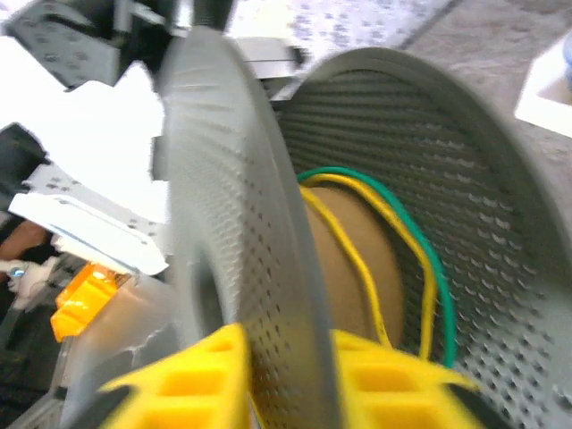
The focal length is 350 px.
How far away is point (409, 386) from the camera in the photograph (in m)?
0.072

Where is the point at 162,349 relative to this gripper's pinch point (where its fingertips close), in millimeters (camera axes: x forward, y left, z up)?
(542, 230, -212)

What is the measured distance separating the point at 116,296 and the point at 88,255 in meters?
0.126

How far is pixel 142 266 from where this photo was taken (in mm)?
498

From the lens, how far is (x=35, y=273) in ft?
4.200

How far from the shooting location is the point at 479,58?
57.1cm

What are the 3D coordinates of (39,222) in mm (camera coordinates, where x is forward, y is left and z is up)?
(433, 310, -9)

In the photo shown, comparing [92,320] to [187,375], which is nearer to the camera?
[187,375]

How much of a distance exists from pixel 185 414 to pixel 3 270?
60.39 inches

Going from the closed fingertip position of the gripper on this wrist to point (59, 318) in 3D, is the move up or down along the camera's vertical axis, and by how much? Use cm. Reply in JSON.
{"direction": "down", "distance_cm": 21.8}

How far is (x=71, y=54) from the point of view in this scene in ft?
0.821

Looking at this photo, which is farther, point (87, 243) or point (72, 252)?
point (72, 252)

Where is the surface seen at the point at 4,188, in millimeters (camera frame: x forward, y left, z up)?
(394, 322, 31)

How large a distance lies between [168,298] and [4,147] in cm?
41.8

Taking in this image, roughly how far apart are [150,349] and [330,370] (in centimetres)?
68.7

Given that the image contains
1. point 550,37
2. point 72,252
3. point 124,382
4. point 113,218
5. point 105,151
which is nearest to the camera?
point 124,382

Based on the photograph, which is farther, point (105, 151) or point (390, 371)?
point (105, 151)

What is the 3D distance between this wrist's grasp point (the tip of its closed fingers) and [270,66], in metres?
0.143

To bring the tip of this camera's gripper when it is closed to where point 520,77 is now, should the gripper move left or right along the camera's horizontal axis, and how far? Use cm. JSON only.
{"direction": "right", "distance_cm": 33.3}

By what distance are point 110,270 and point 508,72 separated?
0.961 metres

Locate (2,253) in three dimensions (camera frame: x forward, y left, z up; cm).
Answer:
(121.2, 100.0, -13.5)

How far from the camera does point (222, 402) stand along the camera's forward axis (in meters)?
0.062

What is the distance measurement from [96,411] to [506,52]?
676mm

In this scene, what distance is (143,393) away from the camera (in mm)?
63

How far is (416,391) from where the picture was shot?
0.229 feet

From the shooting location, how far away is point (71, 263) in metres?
1.269

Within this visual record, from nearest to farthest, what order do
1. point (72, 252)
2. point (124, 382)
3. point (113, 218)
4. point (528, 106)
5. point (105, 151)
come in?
point (124, 382) → point (528, 106) → point (113, 218) → point (105, 151) → point (72, 252)
